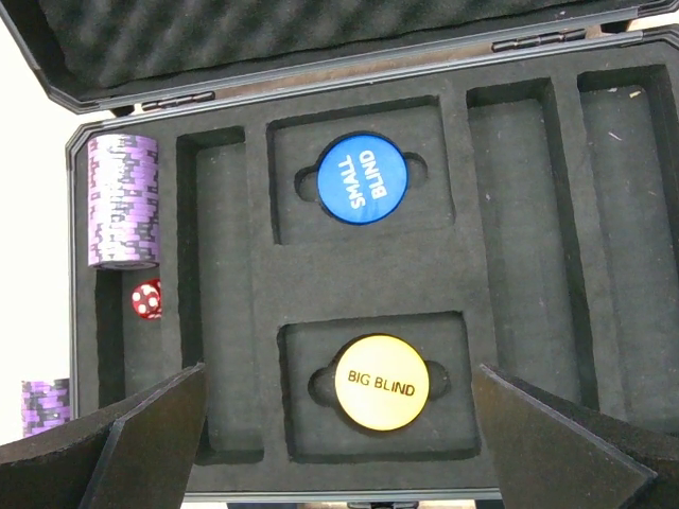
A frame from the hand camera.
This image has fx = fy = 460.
Question: Relative to the camera, is the spot at <469, 479> farther off than the spot at <532, 397>? Answer yes or no.
Answer: Yes.

Question: So how far is the spot at <469, 479> from the spot at <298, 379>? No need to be exact. Say it as you would aloud.
Answer: Nine centimetres.

Question: Checking: how far is the spot at <410, 327> from my camera right now? No need to be exact. Say it as you would aloud.
Answer: Twenty-three centimetres.

Question: What's the range from the camera to the spot at <288, 181>? No need to be exact. Say it as you would aloud.
Answer: Twenty-five centimetres.

Question: what is distance of the spot at <387, 225> to the camera
No need to be exact. Say it as you would aloud.
Answer: Twenty-four centimetres.

